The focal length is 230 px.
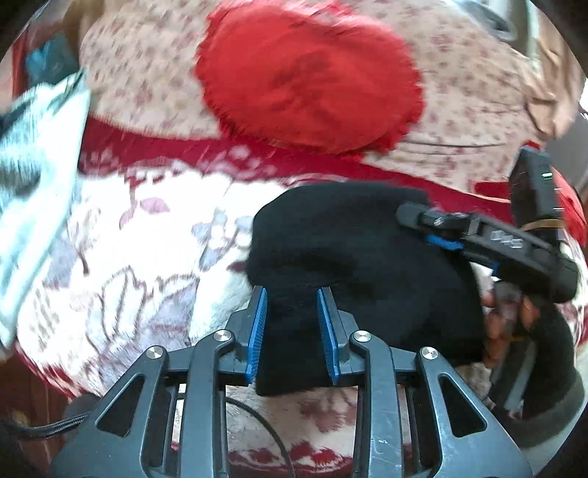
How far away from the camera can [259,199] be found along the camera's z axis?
0.828 ft

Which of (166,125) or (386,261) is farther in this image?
(166,125)

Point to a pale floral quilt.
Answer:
(470, 96)

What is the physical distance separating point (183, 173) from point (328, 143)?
25.0 centimetres

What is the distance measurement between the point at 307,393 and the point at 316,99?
0.39 meters

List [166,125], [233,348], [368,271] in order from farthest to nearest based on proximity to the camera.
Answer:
[166,125], [368,271], [233,348]

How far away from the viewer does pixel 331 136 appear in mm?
362

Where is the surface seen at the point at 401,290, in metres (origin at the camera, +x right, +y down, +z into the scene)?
(0.079, 0.035, 0.145)

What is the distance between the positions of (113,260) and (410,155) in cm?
57.0

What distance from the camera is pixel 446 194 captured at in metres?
0.34

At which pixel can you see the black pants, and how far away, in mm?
(353, 265), 151 mm

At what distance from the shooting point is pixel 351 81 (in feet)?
0.93

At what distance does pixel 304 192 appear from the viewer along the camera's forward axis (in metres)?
0.18

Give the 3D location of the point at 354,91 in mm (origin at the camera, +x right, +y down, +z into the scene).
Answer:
(102, -243, 297)

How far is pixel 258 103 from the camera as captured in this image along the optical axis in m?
0.32

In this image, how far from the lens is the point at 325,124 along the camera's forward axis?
0.34 metres

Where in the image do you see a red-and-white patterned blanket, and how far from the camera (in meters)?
[147, 257], 0.191 meters

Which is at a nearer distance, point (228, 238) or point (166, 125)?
point (228, 238)

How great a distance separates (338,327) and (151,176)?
0.31m

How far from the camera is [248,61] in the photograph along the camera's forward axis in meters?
0.27

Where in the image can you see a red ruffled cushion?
(309,81)
